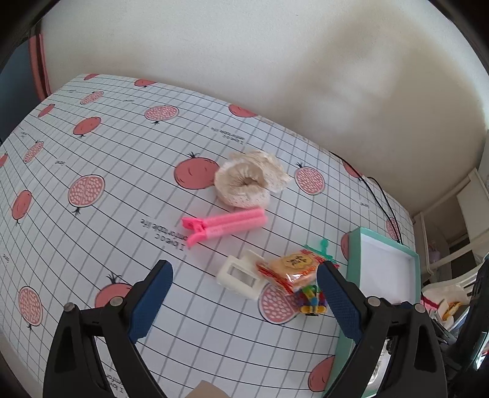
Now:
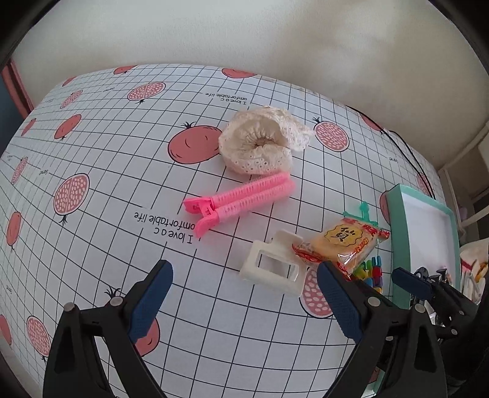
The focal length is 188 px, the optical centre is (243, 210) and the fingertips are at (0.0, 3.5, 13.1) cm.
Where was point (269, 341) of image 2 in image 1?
[231, 334]
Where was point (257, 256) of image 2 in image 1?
[229, 267]
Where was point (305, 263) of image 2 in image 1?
[264, 278]
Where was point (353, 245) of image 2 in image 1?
[301, 269]
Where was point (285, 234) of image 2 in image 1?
[251, 254]
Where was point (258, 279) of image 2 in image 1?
[228, 285]
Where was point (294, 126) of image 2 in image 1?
[274, 173]
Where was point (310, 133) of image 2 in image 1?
[287, 179]
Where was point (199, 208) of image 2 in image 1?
[192, 226]
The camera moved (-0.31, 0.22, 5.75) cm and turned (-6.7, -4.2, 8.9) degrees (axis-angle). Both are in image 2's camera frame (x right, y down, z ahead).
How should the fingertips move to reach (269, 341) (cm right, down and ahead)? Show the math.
Same point in image 1: (231, 334)
Lens distortion: large, but it mostly cancels out here
Corrected for the turn = (231, 334) rotated by (6.7, 4.2, -8.9) degrees = (262, 304)
Disparity in y = 304 − 341 = -37 px
Pixels from centre = 304 − 210 = 94 px
Depth = (focal length × move down − pixels from centre × move ahead) ÷ disparity = (188 × 0.22 − 94 × 5.75) ÷ (-37) = (41.36 − 540.5) ÷ (-37) = -499.14 ÷ (-37) = 13.5 cm
Right of the camera ≈ 2.3 cm
Down from the camera ≈ 11.5 cm
Offset = (right, down, depth) − fingertips = (2.3, 11.5, 13.5) − (0.0, 3.5, 13.1) = (2.3, 8.0, 0.4) cm
Between the fingers? no
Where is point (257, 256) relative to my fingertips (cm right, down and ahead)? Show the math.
Same point in image 1: (229, 267)
Lens distortion: too large to triangulate
Depth ≈ 13.7 cm
Right of the camera = (x − centre x) × depth ÷ focal length = (257 − 243) × 13.7 ÷ 188 = 1.0 cm
Down from the camera = (y − centre y) × depth ÷ focal length = (256 − 210) × 13.7 ÷ 188 = 3.4 cm
Offset = (right, down, depth) − fingertips = (1.0, 3.4, 13.7) − (0.0, 3.5, 13.1) = (1.0, -0.1, 0.6) cm
Between the fingers? maybe
